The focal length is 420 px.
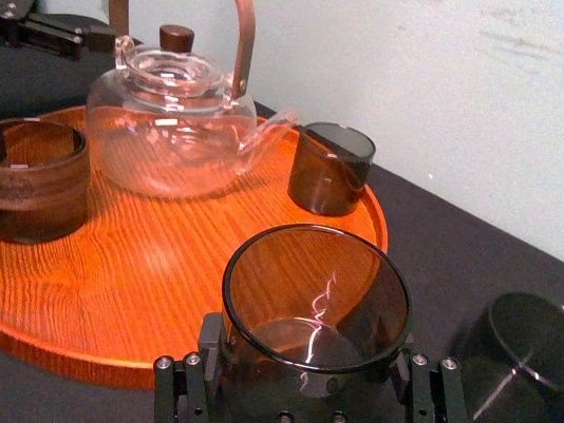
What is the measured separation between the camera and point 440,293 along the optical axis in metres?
0.308

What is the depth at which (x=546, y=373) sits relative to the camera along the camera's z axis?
24.0cm

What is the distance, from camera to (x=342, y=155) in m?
0.325

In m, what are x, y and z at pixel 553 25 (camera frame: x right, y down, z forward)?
(0.223, -0.153, 0.332)

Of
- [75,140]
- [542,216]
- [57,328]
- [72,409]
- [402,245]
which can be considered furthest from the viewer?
[542,216]

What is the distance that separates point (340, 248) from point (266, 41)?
1.409 ft

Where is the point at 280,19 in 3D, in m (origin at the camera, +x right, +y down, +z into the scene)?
(-0.002, -0.240, 0.512)

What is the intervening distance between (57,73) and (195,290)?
0.406m

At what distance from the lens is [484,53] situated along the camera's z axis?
1.221 ft

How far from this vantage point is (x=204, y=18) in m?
0.601

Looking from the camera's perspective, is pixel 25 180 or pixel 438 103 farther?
pixel 438 103

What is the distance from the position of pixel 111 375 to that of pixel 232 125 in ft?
0.609

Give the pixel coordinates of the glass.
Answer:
(316, 290)

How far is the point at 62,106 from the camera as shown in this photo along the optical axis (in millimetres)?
444

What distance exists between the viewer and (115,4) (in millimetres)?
317

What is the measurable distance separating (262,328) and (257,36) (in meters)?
0.457

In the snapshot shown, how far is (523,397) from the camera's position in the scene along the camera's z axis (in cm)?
19.6

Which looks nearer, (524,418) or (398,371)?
(398,371)
